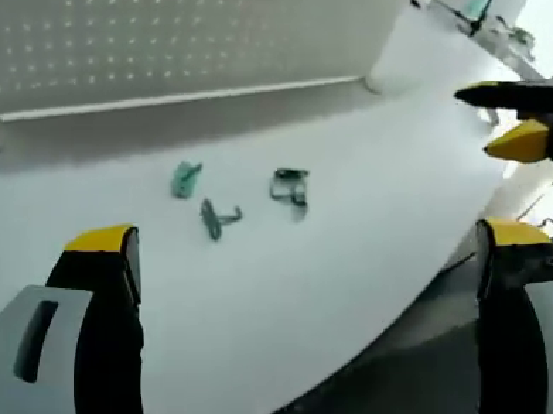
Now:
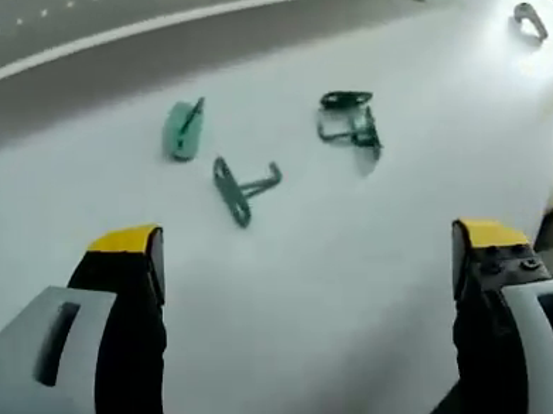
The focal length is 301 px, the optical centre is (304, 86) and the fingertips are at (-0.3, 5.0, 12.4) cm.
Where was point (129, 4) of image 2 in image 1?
[146, 80]
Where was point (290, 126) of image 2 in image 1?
[252, 186]
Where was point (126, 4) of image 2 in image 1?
[144, 80]
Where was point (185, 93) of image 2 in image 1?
[188, 156]
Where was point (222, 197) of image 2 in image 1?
[205, 223]
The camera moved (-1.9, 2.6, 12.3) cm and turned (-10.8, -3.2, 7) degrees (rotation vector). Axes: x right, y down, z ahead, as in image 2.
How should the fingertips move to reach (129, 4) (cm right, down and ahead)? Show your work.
In image 1: (146, 80)
Lens distortion: too large to triangulate
Depth ≈ 23.8 cm
Right of the camera ≈ -16.3 cm
Down from the camera ≈ -7.6 cm
Offset = (right, down, depth) − fingertips = (-16.3, -7.6, 23.8) − (-0.3, 5.0, 12.4) = (-16.0, -12.6, 11.4) cm
Between the fingers? no
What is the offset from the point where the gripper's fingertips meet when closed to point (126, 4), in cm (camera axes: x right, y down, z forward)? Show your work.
In image 1: (144, 80)
Lens distortion: too large to triangulate
Depth ≈ 23.5 cm
Right of the camera ≈ -16.4 cm
Down from the camera ≈ -7.5 cm
Offset = (right, down, depth) − fingertips = (-16.4, -7.5, 23.5) − (-0.3, 5.0, 12.4) = (-16.1, -12.5, 11.1) cm
Between the fingers? no
